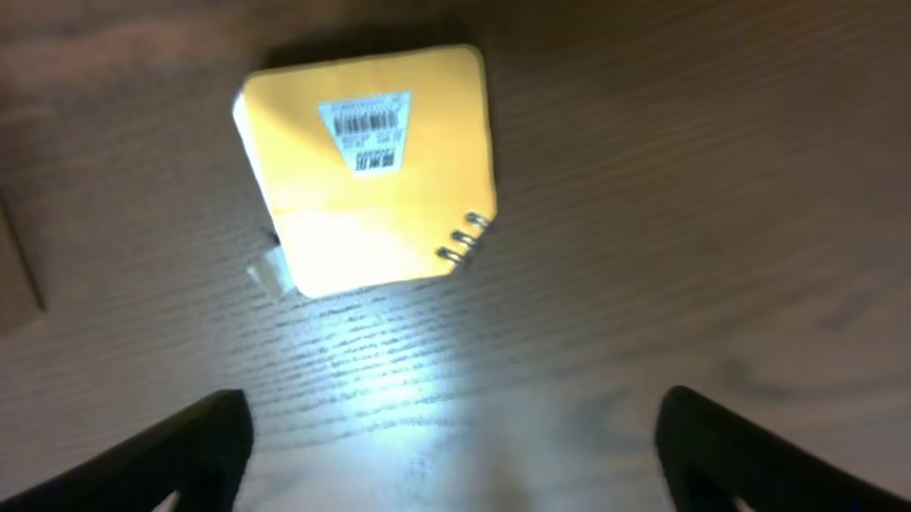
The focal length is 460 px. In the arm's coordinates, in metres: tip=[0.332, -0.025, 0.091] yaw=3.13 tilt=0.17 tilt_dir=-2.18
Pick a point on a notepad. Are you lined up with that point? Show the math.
Notepad: at (365, 128)
Spot straight below the gripper: (429, 278)
Error right in the picture ≈ -0.022 m
Error up in the picture ≈ 0.057 m
Picture right, in the arm's axes = (cos(yaw), sin(yaw)) = (cos(3.13), sin(3.13)) = (-1.000, 0.012)
Picture up, in the arm's axes = (-sin(yaw), cos(yaw)) = (-0.012, -1.000)
Move = error right × picture right + error up × picture up = -0.022 × (-1.000, 0.012) + 0.057 × (-0.012, -1.000) = (0.021, -0.057) m
Goal = tip + move = (0.332, -0.025) + (0.021, -0.057) = (0.353, -0.082) m
Distance to move = √(0.021² + (-0.057)²) = 0.061 m
Lined up (within 0.02 m)? 0.061 ≥ 0.02, so no
